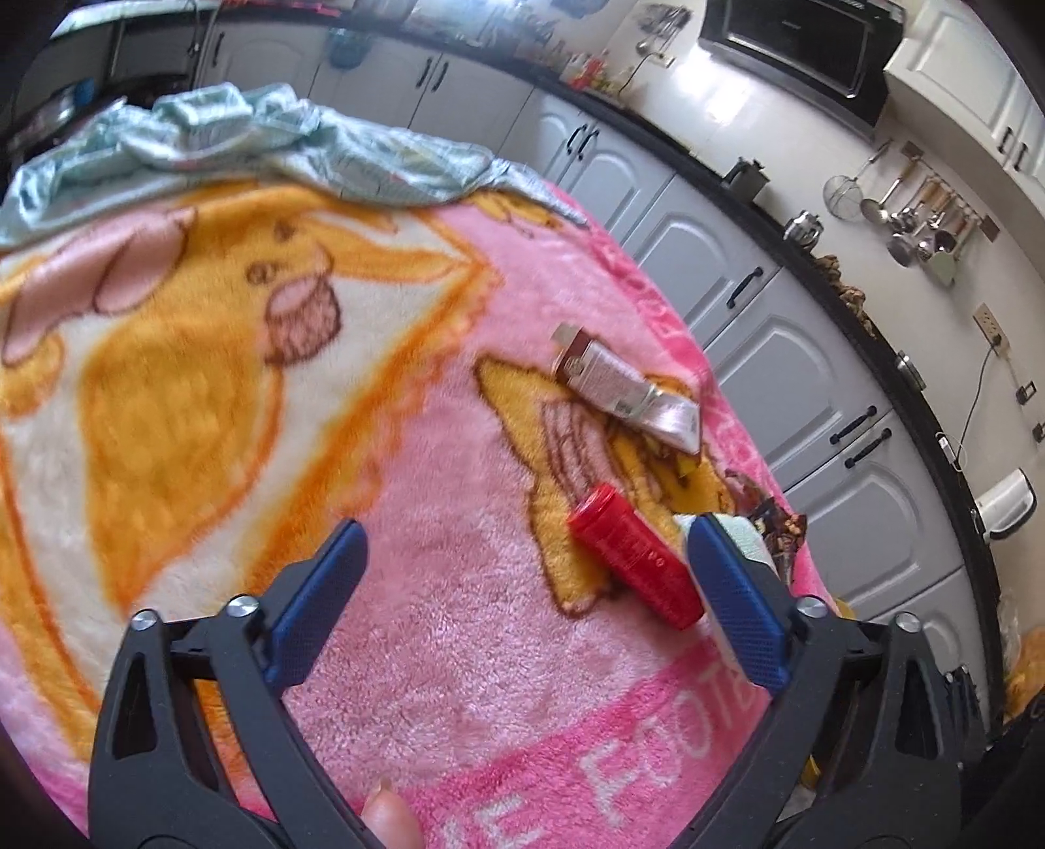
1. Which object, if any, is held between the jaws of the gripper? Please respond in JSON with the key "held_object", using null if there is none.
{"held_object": null}
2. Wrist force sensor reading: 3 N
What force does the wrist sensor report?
3 N
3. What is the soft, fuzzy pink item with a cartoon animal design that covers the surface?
A plush blanket
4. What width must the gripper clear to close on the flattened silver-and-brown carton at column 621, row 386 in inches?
1.4 inches
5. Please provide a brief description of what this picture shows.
The picture shows an open two-jawed gripper above a pink blanket bearing a cartoon animal, with a red cylindrical object, a crumpled carton and a light blue cloth on it, in a kitchen with pale cabinets and hanging utensils.
